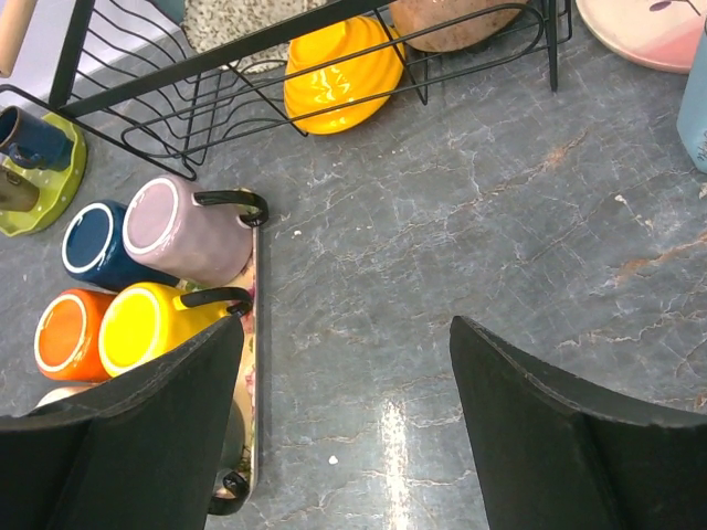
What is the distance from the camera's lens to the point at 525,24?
363 millimetres

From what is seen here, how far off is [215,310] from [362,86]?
0.769 ft

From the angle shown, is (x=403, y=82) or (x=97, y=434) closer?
(x=97, y=434)

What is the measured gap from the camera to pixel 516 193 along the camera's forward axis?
333mm

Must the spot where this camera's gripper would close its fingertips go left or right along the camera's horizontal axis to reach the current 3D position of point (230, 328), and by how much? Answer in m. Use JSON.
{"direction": "left", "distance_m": 0.036}

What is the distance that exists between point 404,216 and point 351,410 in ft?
0.542

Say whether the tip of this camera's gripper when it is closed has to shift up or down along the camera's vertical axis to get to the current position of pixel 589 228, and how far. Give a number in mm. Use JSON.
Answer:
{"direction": "up", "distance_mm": 48}

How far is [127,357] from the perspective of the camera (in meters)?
0.342

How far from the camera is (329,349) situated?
0.366 m

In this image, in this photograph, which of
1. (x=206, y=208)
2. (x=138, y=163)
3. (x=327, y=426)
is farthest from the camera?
(x=138, y=163)

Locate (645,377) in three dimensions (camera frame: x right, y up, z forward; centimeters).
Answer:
(18.4, -6.9, 26.6)

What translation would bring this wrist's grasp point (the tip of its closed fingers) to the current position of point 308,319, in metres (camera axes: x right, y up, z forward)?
(-0.036, -0.027, 0.234)

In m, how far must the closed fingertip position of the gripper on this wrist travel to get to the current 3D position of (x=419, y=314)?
0.201

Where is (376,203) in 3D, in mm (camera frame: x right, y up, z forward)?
(22, 55, 385)

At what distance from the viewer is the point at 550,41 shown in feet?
1.018

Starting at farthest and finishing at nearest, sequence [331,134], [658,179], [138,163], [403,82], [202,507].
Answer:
[138,163], [331,134], [403,82], [658,179], [202,507]

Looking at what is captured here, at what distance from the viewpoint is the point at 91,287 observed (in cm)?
52.6

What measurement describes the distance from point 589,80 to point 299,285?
0.291 m

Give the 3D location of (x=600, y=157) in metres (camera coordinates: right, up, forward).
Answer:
(0.182, 0.080, 0.313)

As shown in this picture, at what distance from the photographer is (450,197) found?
1.170 feet

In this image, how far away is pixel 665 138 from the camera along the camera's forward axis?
0.977 feet

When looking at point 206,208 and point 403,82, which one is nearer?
point 206,208

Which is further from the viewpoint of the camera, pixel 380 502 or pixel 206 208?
pixel 206 208

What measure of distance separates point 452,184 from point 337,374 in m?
0.184

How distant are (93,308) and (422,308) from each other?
28.7 centimetres

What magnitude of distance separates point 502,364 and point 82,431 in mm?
83

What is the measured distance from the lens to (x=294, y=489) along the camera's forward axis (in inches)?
13.61
